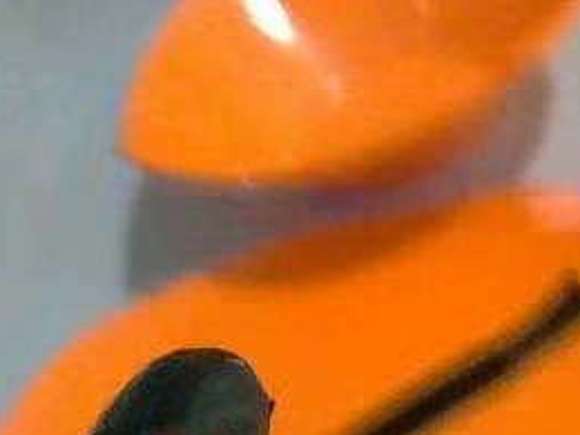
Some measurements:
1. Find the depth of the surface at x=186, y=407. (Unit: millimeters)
85
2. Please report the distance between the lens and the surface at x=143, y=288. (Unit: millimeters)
353
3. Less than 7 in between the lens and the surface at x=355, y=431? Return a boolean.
false
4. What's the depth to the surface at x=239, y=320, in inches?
12.4
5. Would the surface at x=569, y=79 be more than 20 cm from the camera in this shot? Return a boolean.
true
